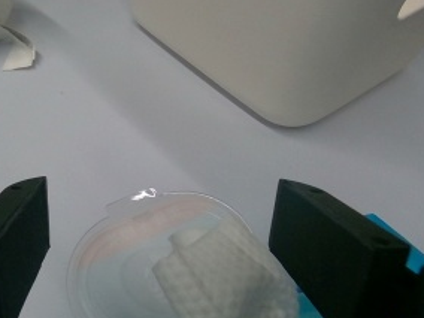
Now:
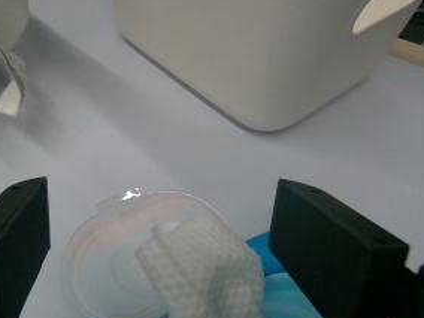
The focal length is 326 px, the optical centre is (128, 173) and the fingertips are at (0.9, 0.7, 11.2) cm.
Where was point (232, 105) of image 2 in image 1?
[253, 98]
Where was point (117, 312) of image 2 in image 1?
out of view
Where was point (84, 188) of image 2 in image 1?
[93, 186]
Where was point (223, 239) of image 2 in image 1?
[253, 255]
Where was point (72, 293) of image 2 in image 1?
[79, 304]
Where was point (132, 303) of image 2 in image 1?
out of view
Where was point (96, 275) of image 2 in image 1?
[105, 286]
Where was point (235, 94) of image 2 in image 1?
[257, 86]
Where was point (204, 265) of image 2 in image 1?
[234, 286]
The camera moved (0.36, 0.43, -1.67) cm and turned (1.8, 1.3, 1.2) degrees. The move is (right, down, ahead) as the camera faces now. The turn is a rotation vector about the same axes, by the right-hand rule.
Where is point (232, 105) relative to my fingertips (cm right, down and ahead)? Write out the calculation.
Match in image 1: (253, 98)
Lens distortion: small, but the parallax is too slight for a reliable depth
Depth ≈ 27.9 cm
Right of the camera = (x − centre x) × depth ÷ focal length = (232 − 128) × 27.9 ÷ 326 = 8.9 cm
Down from the camera = (y − centre y) × depth ÷ focal length = (105 − 173) × 27.9 ÷ 326 = -5.8 cm
Offset = (right, down, depth) − fingertips = (8.9, -5.8, 27.9) − (0.9, 0.7, 11.2) = (8.0, -6.5, 16.7) cm
Between the fingers? no
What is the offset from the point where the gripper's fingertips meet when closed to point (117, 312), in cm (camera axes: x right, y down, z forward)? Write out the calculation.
Match in image 1: out of view, so can't triangulate
Depth ≈ 14.4 cm
Right of the camera = (x − centre x) × depth ÷ focal length = (117 − 128) × 14.4 ÷ 326 = -0.5 cm
Down from the camera = (y − centre y) × depth ÷ focal length = (312 − 173) × 14.4 ÷ 326 = 6.1 cm
Offset = (right, down, depth) − fingertips = (-0.5, 6.1, 14.4) − (0.9, 0.7, 11.2) = (-1.4, 5.4, 3.2) cm
Between the fingers? no
